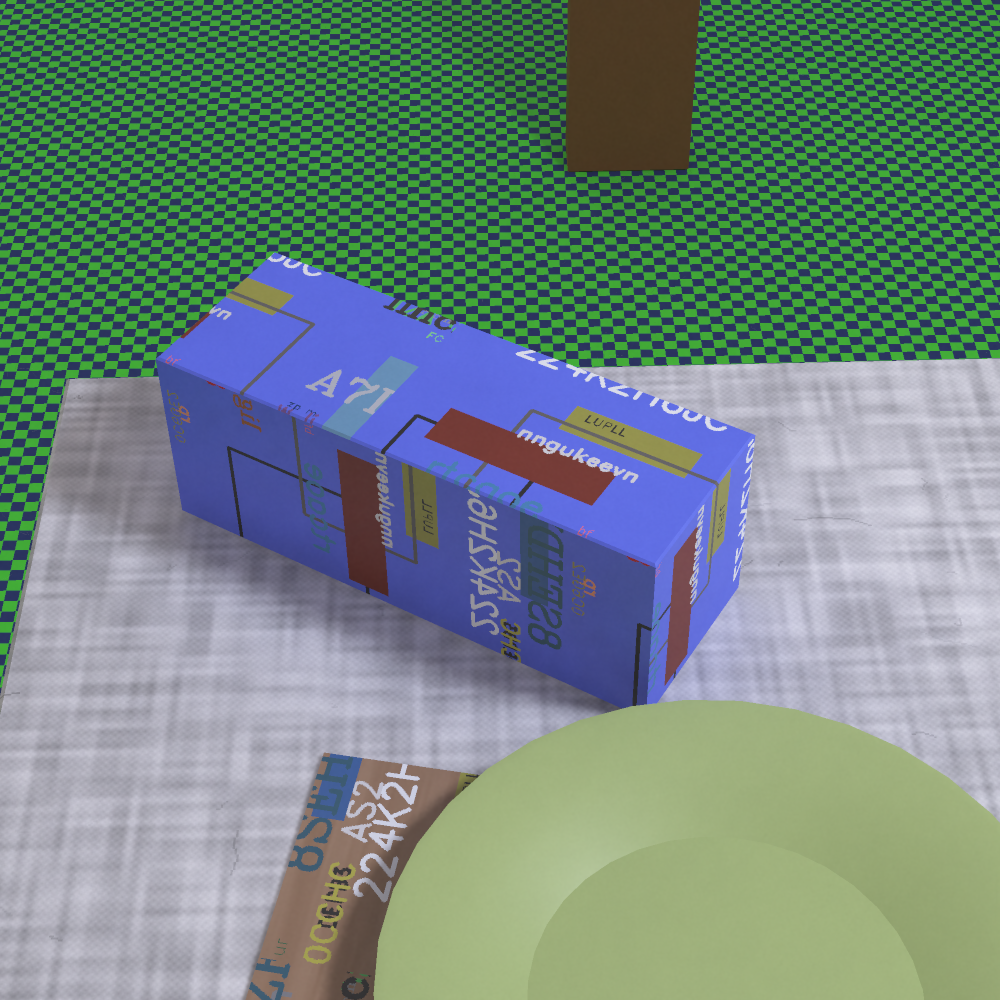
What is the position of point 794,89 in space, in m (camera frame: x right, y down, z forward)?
(0.388, -0.541, 2.554)

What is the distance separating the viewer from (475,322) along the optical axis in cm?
221.7

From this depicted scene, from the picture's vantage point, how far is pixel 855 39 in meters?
2.64

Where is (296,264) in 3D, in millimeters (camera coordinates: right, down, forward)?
(-71, -82, 679)

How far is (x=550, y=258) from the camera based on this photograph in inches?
90.58

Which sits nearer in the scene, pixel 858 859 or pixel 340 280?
pixel 858 859

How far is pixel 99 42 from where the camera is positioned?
2.65 m

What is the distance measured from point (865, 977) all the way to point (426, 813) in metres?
0.14

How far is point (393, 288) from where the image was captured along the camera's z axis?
2.26m

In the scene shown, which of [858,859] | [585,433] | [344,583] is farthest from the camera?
[344,583]

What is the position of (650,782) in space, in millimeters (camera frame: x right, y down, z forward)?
(46, 86, 591)

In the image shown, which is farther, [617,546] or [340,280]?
[340,280]

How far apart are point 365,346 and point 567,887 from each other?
0.633 feet

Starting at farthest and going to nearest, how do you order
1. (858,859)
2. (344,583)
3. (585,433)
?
(344,583) > (585,433) > (858,859)

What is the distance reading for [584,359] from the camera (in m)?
2.17

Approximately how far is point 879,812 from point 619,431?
0.14 metres

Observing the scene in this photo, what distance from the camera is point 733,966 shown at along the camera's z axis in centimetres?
55.3

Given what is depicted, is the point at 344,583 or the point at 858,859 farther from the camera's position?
the point at 344,583

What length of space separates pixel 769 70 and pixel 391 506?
2.08m

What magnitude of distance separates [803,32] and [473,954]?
7.482 ft

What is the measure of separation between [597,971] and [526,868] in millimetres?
38

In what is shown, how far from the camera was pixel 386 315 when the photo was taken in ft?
2.16

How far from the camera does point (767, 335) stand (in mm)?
2195
